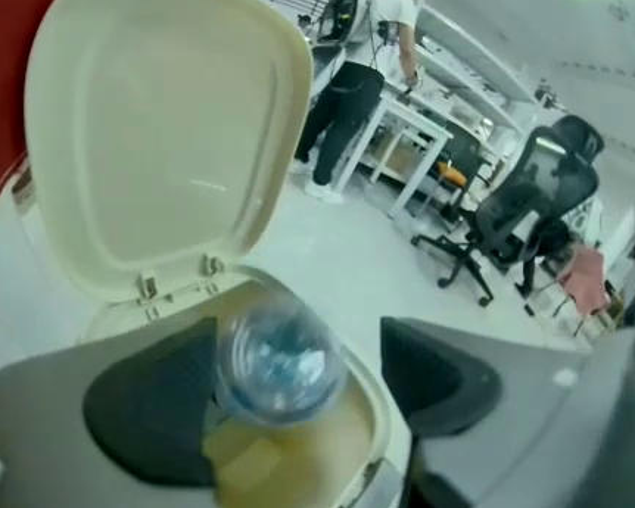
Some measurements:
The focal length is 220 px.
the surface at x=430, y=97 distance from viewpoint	199 cm.
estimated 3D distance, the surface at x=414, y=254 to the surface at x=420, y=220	73 cm.
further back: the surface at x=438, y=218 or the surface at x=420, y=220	The surface at x=438, y=218.
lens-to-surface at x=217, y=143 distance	14 cm.
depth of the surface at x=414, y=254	144 cm.
